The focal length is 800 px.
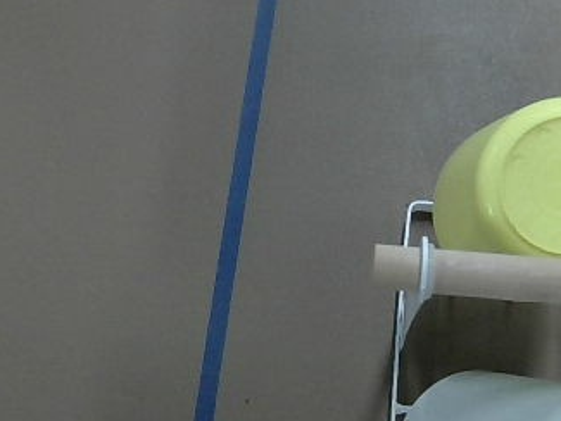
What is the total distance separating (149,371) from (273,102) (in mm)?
157

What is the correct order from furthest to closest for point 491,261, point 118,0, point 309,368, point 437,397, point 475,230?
point 118,0 > point 309,368 > point 437,397 > point 475,230 > point 491,261

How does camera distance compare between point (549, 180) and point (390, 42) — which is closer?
point (549, 180)

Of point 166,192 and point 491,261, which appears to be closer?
point 491,261

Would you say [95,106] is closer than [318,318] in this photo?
No

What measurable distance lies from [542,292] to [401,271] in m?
0.042

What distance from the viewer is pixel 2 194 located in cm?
44.3

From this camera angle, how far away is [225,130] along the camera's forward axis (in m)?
0.438

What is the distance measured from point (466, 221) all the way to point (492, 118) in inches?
6.72

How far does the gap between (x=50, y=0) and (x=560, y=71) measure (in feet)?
0.932

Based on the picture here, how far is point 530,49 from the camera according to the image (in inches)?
16.90

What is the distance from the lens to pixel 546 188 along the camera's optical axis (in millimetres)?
247

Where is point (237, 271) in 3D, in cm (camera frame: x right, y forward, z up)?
(-2.2, 41.6, -3.2)

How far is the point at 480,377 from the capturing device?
0.287m

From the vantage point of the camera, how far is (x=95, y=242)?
0.429 m

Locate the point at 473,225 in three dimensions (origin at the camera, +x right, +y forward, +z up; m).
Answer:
(0.064, 0.260, -0.005)

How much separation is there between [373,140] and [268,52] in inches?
3.03

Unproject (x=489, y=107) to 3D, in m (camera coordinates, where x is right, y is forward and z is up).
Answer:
(0.111, 0.423, 0.054)

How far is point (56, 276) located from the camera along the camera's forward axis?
0.427m

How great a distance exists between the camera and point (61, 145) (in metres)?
0.446

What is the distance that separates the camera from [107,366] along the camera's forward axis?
0.411 m

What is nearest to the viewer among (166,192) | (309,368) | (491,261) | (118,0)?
(491,261)

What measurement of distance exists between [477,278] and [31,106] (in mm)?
307
